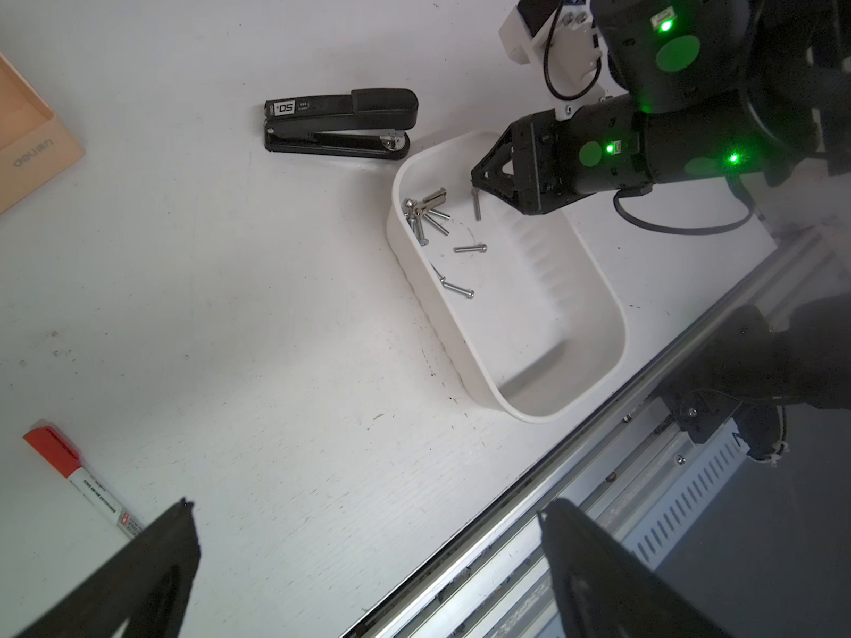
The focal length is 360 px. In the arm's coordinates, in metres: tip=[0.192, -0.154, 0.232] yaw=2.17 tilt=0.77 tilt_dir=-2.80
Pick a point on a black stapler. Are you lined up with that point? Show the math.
Black stapler: pixel (356, 125)
Going straight down, the gripper lands at: (311, 452)
Error right in the image ≈ 0.027 m
Error up in the image ≈ 0.286 m
Image right, in the arm's axes = (cos(yaw), sin(yaw)) = (cos(2.17), sin(2.17)) = (-0.564, 0.826)
Image up, in the arm's axes = (-sin(yaw), cos(yaw)) = (-0.826, -0.564)
Move = error right * image right + error up * image up = 0.027 * (-0.564, 0.826) + 0.286 * (-0.826, -0.564) = (-0.251, -0.139) m
Target = tip + move = (0.192, -0.154) + (-0.251, -0.139) = (-0.059, -0.293) m
Distance to move = sqrt((-0.251)^2 + (-0.139)^2) = 0.287 m
Lined up (within 0.02 m)? 0.287 >= 0.02, so no
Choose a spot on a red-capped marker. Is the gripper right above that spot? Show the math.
Red-capped marker: pixel (44, 439)
Going straight down, the gripper lands at: (311, 452)
Error right in the image ≈ -0.193 m
Error up in the image ≈ 0.012 m
Image right, in the arm's axes = (cos(yaw), sin(yaw)) = (cos(2.17), sin(2.17)) = (-0.564, 0.826)
Image up, in the arm's axes = (-sin(yaw), cos(yaw)) = (-0.826, -0.564)
Move = error right * image right + error up * image up = -0.193 * (-0.564, 0.826) + 0.012 * (-0.826, -0.564) = (0.099, -0.166) m
Target = tip + move = (0.192, -0.154) + (0.099, -0.166) = (0.291, -0.320) m
Distance to move = sqrt(0.099^2 + (-0.166)^2) = 0.193 m
Lined up (within 0.02 m)? 0.193 >= 0.02, so no
